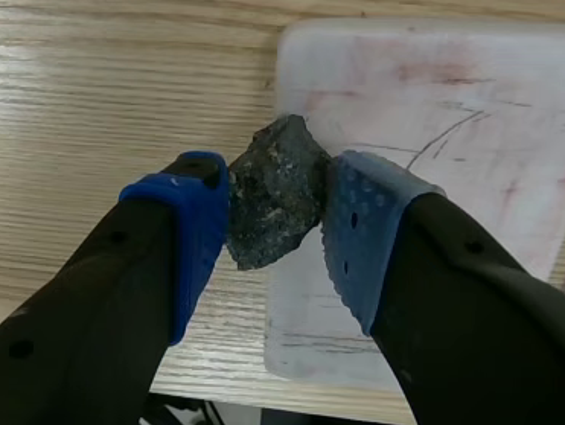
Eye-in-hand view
(1) Camera-to-spot at pixel (195, 361) range? Measure in cm. Say it as you would aloud.
Solution: eighteen centimetres
(2) How far off is the spot at pixel (261, 163) from whoever took this picture? Measure in cm. Say it as you would aloud.
Solution: thirteen centimetres
(3) How far apart, point to point, are the spot at pixel (244, 92) and the dark grey mineral seen at (276, 183)? Measure in cm. Say it as you would aloud.
Solution: two centimetres
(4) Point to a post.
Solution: not in this picture
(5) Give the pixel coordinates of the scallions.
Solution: scallions not found
(6) Quick one: depth of the white streak plate seen at (478, 143)? Measure in cm. Say it as you would aloud.
Solution: eleven centimetres
